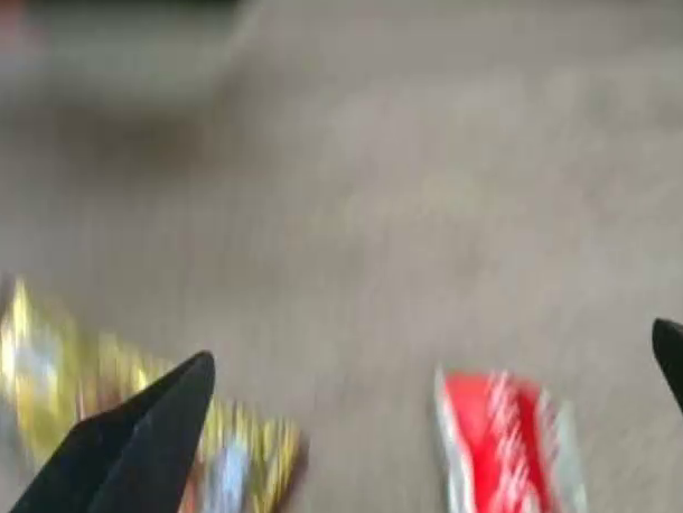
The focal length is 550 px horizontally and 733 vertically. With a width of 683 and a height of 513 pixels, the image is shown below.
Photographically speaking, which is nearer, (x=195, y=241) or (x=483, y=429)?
(x=483, y=429)

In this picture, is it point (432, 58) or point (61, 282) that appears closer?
point (61, 282)

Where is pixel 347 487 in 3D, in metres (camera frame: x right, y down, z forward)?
(0.004, 0.104, 0.327)

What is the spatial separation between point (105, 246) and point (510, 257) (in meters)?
0.318

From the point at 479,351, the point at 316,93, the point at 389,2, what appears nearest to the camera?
the point at 479,351

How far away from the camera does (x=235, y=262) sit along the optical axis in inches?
16.29

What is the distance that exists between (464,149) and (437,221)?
0.325 ft

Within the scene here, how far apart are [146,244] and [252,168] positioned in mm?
106

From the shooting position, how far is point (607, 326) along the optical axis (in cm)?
44.2

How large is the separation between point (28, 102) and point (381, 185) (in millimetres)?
296

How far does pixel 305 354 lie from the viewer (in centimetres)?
37.8

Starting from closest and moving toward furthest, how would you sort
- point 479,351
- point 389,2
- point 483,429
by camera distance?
point 483,429 → point 479,351 → point 389,2

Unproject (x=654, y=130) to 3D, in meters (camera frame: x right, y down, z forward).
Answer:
(0.385, -0.117, 0.650)

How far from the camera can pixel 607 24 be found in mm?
809

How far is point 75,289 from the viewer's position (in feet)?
1.245

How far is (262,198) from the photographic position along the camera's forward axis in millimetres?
458

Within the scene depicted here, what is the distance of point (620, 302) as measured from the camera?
463 mm

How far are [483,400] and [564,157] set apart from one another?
11.87 inches

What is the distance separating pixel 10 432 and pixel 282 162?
25.4cm

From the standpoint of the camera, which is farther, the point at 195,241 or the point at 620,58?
the point at 620,58

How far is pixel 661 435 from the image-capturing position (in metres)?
0.387

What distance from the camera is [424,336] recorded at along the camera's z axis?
0.404 m

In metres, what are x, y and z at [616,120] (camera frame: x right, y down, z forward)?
(0.334, -0.124, 0.646)
